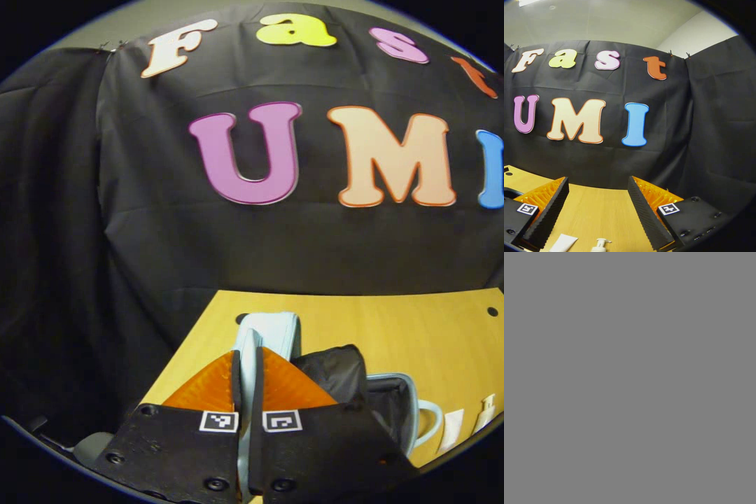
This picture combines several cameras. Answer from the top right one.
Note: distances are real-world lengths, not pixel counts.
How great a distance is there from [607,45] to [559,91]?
2.404 ft

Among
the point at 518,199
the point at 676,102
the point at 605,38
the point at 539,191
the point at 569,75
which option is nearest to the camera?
the point at 518,199

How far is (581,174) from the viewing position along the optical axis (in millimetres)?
711

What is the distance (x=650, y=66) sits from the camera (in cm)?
100.0

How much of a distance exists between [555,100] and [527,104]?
0.25m

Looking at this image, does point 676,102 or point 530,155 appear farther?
point 676,102

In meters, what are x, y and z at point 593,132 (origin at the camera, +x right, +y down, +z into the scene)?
(-0.236, 0.049, 0.767)

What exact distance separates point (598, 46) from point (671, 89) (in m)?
0.82

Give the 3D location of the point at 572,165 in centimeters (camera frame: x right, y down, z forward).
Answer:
(-37.2, 30.4, 70.6)

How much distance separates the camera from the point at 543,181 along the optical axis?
56.4 centimetres

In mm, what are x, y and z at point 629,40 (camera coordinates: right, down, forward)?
(149, -2321, 2261)

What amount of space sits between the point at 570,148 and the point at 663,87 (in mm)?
901

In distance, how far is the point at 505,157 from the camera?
0.56 metres

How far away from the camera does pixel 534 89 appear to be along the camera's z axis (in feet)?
2.30

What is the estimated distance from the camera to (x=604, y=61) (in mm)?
905

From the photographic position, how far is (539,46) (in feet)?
2.54

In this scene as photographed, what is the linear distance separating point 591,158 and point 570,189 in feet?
0.91

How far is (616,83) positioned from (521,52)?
4.068ft

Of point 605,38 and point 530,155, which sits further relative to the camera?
point 605,38

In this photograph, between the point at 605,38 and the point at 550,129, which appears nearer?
the point at 550,129

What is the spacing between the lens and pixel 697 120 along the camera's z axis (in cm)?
91.4

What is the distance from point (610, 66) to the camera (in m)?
0.91

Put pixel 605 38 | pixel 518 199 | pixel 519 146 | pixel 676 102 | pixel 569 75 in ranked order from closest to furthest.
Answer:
pixel 518 199, pixel 519 146, pixel 569 75, pixel 676 102, pixel 605 38
